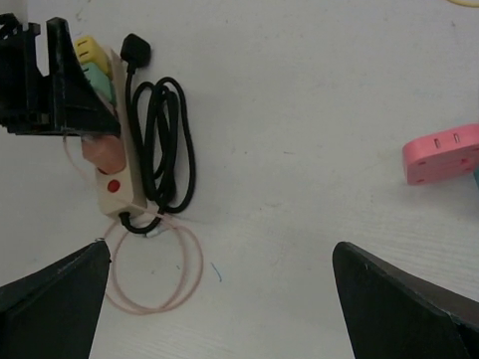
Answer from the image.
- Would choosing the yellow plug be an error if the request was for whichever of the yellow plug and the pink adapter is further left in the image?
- No
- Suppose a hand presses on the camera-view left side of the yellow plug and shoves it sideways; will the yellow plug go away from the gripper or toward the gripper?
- Toward the gripper
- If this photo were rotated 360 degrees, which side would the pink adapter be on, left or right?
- Right
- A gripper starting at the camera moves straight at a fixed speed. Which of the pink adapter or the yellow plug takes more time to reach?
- The yellow plug
